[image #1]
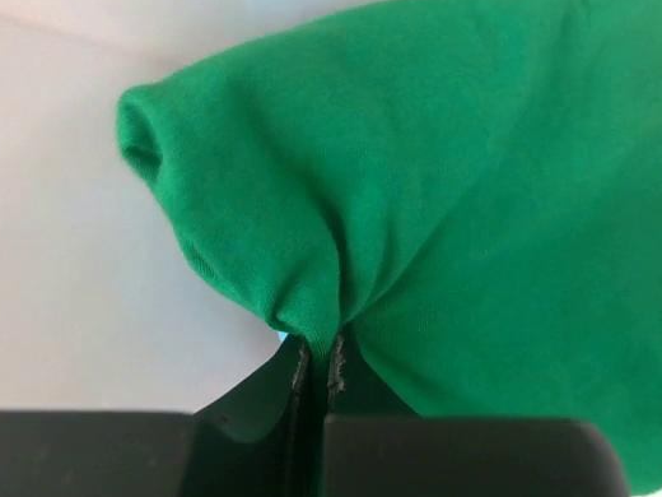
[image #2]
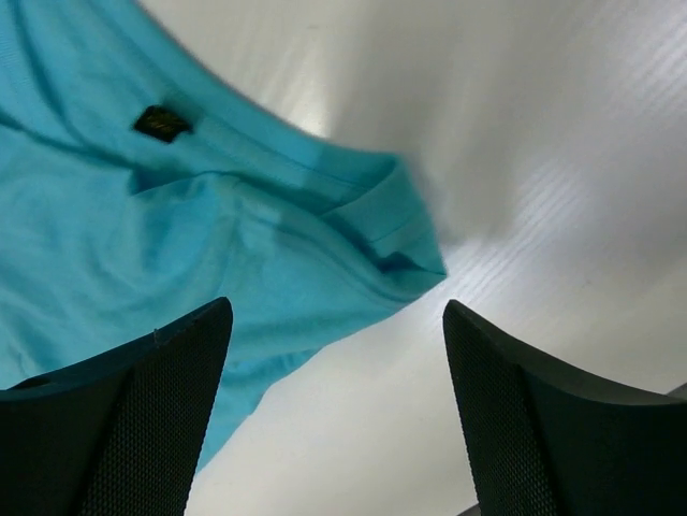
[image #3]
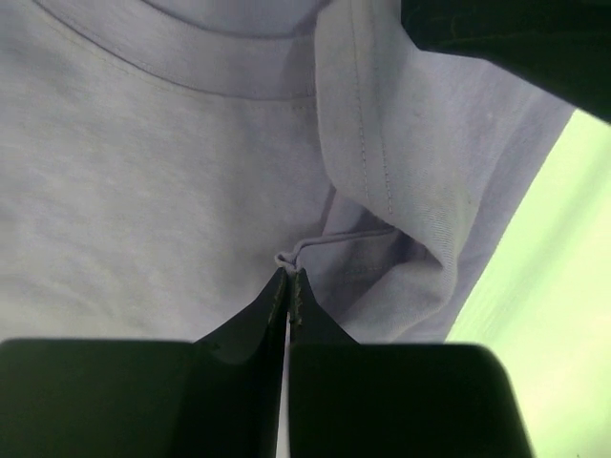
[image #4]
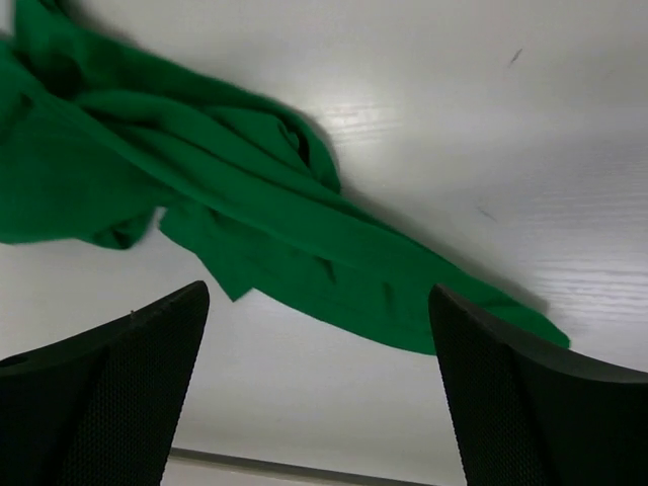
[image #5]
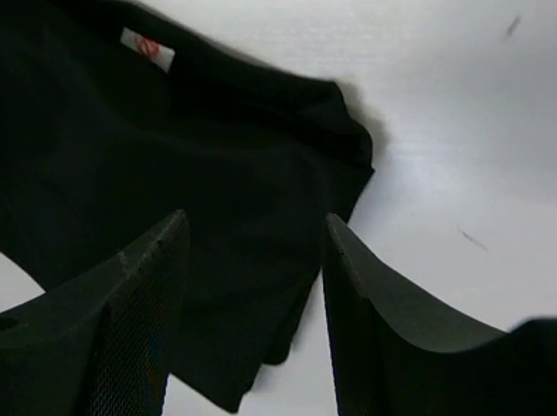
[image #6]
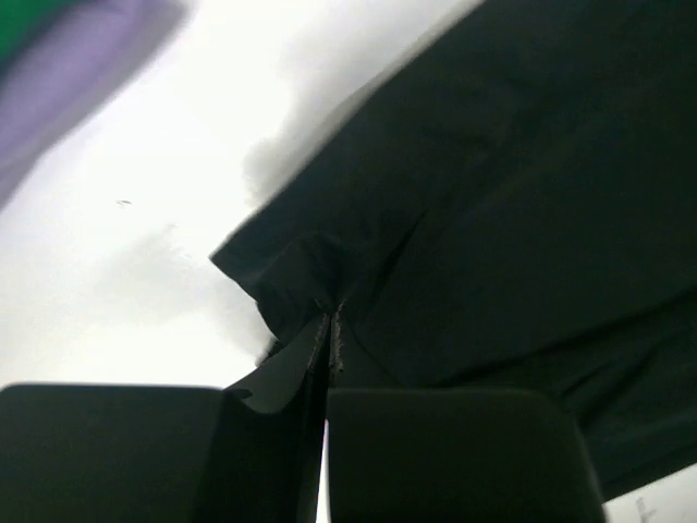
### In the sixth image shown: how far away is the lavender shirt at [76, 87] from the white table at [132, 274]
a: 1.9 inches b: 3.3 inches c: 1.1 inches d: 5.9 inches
b

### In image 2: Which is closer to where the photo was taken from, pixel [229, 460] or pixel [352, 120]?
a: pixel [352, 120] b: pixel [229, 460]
a

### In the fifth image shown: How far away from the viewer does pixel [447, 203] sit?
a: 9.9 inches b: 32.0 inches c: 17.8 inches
a

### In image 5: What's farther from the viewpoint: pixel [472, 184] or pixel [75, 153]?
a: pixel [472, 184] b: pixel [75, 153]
b

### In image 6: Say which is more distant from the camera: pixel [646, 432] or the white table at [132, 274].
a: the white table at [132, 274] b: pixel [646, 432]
b

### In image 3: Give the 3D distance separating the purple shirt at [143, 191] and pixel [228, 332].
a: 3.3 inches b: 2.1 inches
a

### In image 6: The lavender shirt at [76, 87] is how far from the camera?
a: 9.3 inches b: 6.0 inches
b

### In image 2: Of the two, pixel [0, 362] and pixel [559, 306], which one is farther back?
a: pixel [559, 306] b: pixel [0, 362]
b

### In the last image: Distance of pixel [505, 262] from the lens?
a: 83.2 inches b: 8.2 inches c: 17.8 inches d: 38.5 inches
b

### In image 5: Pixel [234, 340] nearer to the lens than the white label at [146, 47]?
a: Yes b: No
b

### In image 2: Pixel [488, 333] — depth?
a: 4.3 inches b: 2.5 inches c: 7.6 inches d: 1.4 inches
a

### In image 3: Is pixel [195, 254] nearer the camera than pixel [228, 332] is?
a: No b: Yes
a

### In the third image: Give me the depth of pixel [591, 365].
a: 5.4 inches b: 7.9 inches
b

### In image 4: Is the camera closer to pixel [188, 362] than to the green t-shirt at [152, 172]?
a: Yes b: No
a

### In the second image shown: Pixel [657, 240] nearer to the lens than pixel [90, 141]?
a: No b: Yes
b

